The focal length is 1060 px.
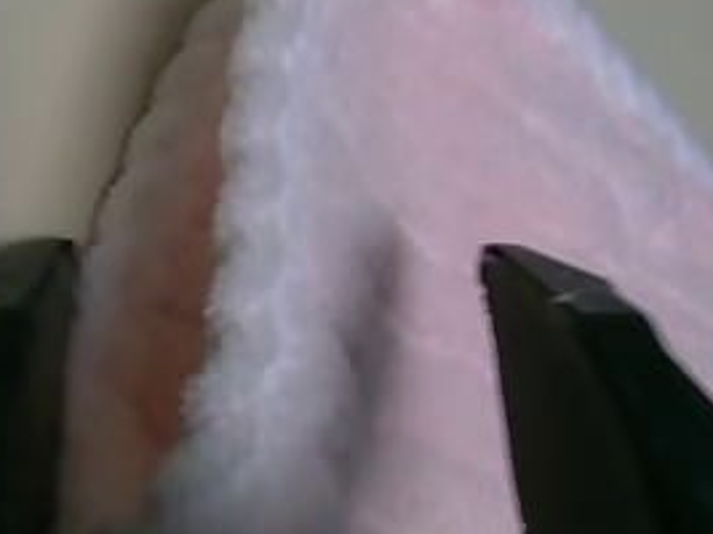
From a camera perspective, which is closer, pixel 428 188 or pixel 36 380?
pixel 36 380

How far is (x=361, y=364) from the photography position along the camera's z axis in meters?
0.12

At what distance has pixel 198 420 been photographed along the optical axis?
0.311ft

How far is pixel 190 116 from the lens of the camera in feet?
0.37

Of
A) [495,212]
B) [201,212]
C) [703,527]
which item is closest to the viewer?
[703,527]

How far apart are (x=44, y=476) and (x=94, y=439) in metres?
0.01

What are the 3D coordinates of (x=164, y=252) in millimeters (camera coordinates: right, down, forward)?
(-20, -2, 108)

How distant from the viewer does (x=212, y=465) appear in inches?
3.73

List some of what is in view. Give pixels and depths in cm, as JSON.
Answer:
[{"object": "towel", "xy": [393, 190], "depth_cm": 13.0}]

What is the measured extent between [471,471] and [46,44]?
7.6 cm

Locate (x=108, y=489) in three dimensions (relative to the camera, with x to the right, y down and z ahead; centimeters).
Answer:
(-2.4, 2.2, 10.1)

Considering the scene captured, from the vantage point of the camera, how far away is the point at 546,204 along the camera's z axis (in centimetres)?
16.4

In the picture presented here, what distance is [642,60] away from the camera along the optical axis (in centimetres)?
22.1

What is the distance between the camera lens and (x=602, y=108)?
174mm

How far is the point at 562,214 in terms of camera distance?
16.7 cm

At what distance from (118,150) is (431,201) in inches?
1.59

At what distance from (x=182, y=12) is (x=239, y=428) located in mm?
63

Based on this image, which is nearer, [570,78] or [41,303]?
[41,303]
